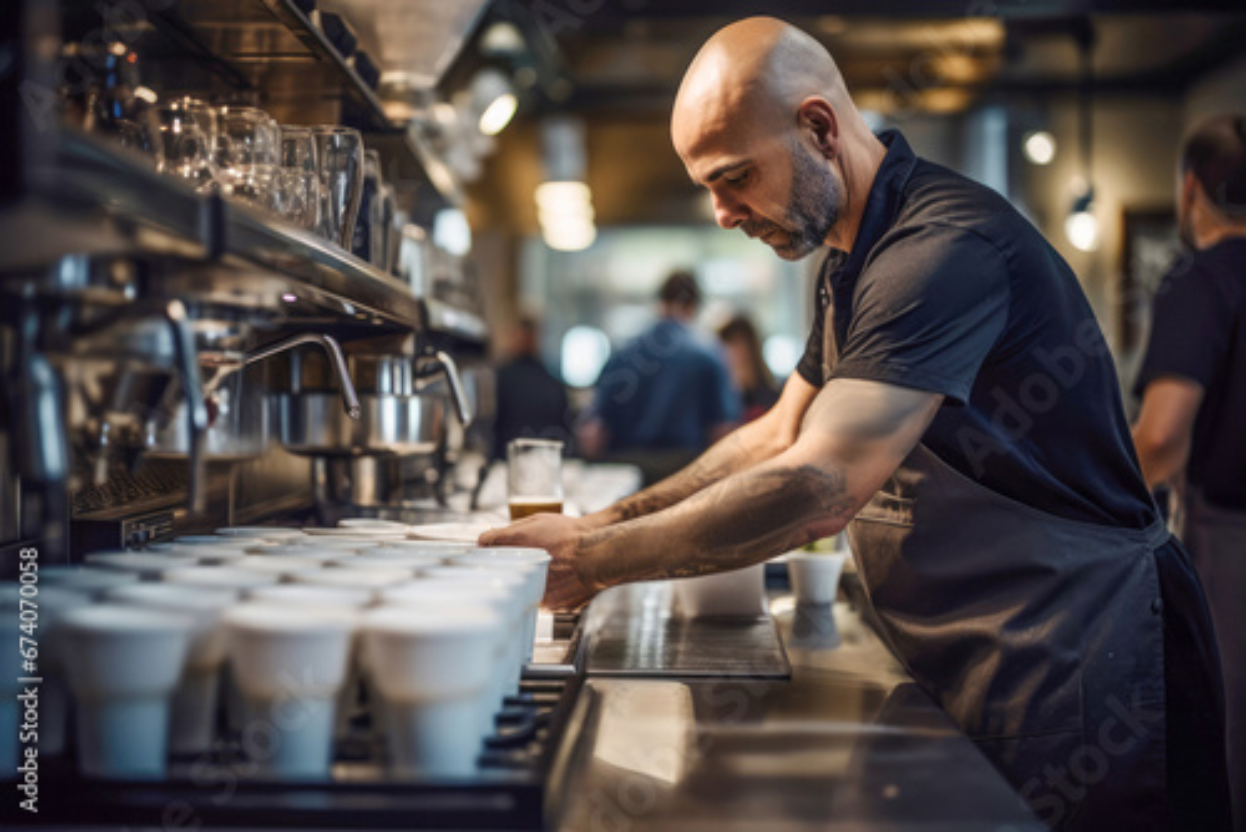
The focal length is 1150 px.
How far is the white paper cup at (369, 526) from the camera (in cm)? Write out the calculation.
Edge pixels: (337, 523), (411, 528)
Physical size ~ 10.9 cm
Size in the image = sqrt((411 - 337)**2 + (528 - 523)**2) = 74 px
Depth = focal length * physical size / size in the image = 1150 * 10.9 / 74 = 169.4 cm
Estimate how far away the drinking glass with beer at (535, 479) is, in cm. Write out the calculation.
Edge pixels: (524, 438), (524, 518)
Physical size ~ 15.6 cm
Size in the image = 518 - 438 = 80 px
Depth = focal length * physical size / size in the image = 1150 * 15.6 / 80 = 224.2 cm
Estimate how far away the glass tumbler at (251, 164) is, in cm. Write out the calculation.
Edge pixels: (250, 106), (248, 200)
Physical size ~ 11.8 cm
Size in the image = sqrt((250 - 248)**2 + (200 - 106)**2) = 94 px
Depth = focal length * physical size / size in the image = 1150 * 11.8 / 94 = 144.4 cm
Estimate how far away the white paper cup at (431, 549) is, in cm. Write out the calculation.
Edge pixels: (380, 547), (469, 550)
Physical size ~ 11.0 cm
Size in the image = sqrt((469 - 380)**2 + (550 - 547)**2) = 89 px
Depth = focal length * physical size / size in the image = 1150 * 11.0 / 89 = 142.1 cm
